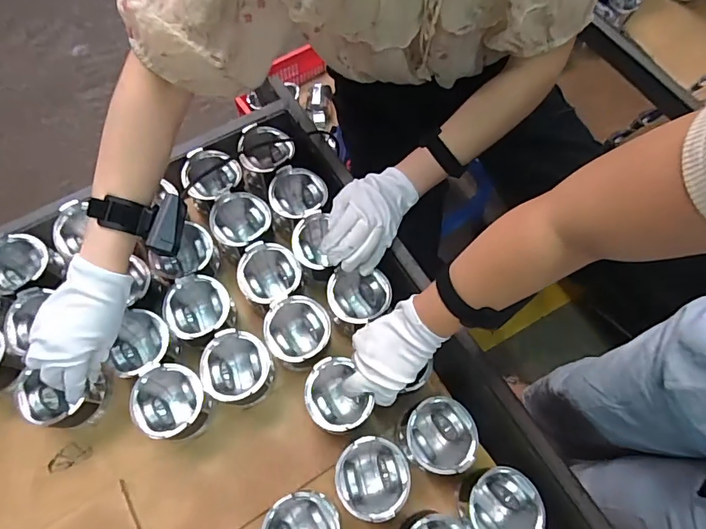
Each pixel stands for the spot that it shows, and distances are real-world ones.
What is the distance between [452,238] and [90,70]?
1.45 m

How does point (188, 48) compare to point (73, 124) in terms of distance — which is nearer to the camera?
point (188, 48)

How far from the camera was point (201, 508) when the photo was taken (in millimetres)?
546

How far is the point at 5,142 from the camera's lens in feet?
5.00

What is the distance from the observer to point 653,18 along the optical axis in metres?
1.30

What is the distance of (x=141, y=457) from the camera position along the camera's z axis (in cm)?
56.8

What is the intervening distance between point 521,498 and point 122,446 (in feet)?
1.60

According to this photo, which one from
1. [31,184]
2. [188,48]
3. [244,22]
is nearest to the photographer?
[188,48]

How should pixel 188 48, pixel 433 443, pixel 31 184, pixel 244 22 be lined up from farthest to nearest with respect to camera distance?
1. pixel 31 184
2. pixel 433 443
3. pixel 244 22
4. pixel 188 48

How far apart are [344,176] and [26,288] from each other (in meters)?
0.44

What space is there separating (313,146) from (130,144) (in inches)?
10.54

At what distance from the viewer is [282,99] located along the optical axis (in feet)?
2.38

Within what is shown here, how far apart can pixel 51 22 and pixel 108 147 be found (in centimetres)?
173.6

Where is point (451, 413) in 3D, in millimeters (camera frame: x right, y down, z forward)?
(119, 180, 546)

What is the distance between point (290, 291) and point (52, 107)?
5.112ft

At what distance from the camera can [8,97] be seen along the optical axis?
5.073 ft

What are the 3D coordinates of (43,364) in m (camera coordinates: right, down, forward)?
(-0.337, 0.109, 0.493)

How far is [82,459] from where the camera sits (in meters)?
0.57

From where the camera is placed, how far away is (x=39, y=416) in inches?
20.88

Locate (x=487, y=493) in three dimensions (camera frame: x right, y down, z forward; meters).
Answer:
(0.166, 0.283, 0.558)

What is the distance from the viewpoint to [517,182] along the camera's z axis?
85.2 centimetres

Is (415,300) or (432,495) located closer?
(415,300)

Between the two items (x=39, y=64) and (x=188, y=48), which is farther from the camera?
(x=39, y=64)
